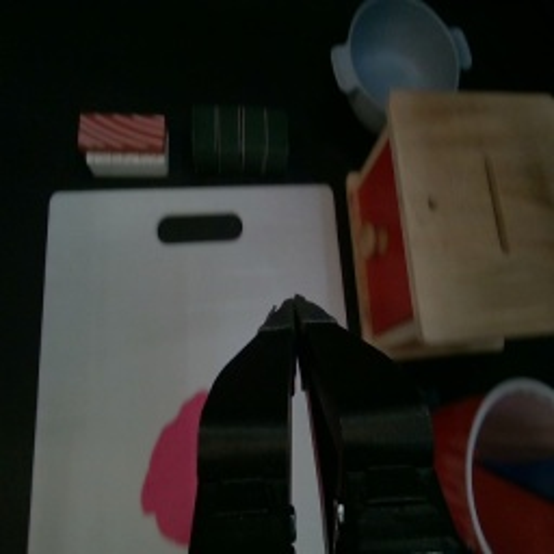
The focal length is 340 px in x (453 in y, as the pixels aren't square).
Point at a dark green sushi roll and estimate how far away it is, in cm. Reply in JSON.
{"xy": [239, 137], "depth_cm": 35.0}
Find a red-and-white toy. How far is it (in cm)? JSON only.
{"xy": [124, 137], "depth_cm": 33.3}
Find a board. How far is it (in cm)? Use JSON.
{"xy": [130, 306], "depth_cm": 32.2}
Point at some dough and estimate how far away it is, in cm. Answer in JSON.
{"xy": [187, 466], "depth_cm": 29.8}
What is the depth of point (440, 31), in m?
0.421
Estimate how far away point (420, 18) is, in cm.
42.7
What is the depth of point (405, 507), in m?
0.066
